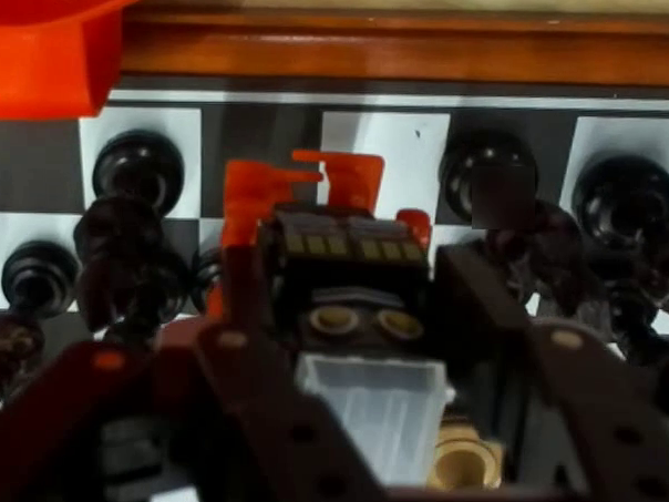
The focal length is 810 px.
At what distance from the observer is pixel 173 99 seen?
0.254 meters

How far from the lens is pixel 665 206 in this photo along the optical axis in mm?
272

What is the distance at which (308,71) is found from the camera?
0.256 meters

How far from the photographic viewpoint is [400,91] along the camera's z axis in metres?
0.259

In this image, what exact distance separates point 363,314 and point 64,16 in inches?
3.83

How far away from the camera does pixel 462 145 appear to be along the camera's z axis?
266mm

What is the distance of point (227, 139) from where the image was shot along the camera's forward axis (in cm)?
26.2

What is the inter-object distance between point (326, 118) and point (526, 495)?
0.176 meters

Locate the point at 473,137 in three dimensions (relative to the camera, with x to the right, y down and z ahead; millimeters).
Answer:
(43, -36, 266)

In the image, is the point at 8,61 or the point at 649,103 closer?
the point at 8,61

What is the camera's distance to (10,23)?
0.591 ft

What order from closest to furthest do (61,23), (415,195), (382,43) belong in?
1. (61,23)
2. (382,43)
3. (415,195)

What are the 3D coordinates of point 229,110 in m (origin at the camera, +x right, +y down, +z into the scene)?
(-0.034, -0.045, 0.257)

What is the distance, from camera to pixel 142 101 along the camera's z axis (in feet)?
0.831

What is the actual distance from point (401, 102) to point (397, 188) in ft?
0.098

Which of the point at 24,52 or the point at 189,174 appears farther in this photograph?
the point at 189,174

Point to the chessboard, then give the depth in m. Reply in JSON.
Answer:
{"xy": [494, 47], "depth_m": 0.258}
